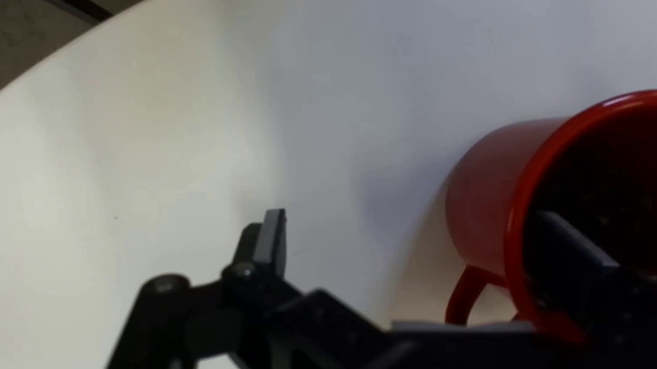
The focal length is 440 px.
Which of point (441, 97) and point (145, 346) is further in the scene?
point (441, 97)

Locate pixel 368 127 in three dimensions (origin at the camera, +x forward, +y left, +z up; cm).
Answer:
(21.2, -1.9, 2.8)

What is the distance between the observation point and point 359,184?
215mm

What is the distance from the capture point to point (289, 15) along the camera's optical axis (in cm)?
20.5

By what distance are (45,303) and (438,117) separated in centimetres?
21.4

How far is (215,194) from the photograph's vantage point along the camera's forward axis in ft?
0.700

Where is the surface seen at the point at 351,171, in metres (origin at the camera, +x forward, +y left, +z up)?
(0.214, -0.011, 0.006)

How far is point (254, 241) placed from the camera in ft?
0.448

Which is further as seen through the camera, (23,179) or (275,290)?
(23,179)

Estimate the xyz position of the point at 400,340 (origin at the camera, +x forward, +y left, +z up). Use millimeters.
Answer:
(87, -14, -30)

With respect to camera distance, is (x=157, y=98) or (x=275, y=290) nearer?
(x=275, y=290)

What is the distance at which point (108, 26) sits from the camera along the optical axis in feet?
0.663

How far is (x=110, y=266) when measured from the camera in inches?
8.49

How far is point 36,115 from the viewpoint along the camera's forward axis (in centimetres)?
20.5

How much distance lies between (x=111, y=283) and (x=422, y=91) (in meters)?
0.179

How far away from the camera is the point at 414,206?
0.217m

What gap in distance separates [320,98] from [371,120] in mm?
26

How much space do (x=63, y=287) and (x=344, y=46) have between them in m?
0.181

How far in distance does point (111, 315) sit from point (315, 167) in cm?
12.6

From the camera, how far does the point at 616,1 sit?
8.21 inches

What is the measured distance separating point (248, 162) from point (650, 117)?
160mm
